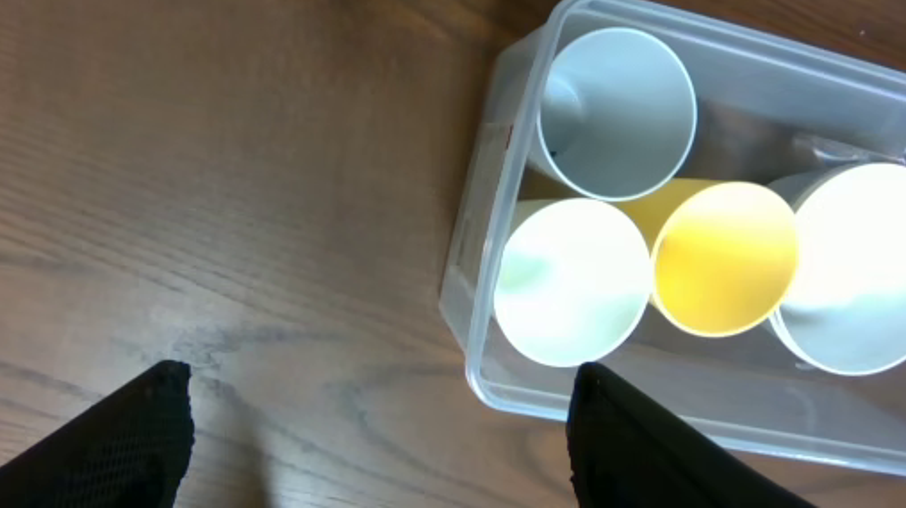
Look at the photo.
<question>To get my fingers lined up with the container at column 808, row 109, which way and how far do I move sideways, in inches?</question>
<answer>9.8 in to the right</answer>
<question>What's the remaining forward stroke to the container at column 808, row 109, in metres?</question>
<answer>around 0.245 m</answer>
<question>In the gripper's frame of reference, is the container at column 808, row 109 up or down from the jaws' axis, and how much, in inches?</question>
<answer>1.3 in down</answer>
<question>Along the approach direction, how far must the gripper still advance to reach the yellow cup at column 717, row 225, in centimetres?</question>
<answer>around 17.4 cm</answer>
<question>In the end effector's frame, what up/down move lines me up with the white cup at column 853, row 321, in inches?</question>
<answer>5.8 in down</answer>
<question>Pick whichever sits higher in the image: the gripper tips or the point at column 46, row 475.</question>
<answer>the gripper tips</answer>
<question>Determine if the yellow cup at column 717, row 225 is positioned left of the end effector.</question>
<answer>no</answer>
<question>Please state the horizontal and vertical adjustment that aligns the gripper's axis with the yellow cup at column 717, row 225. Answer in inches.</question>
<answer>6.6 in to the right; 2.7 in down</answer>
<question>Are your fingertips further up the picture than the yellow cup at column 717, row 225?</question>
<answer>no</answer>
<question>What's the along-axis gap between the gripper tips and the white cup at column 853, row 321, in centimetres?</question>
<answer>around 20.0 cm</answer>
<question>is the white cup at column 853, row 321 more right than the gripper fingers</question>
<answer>yes</answer>
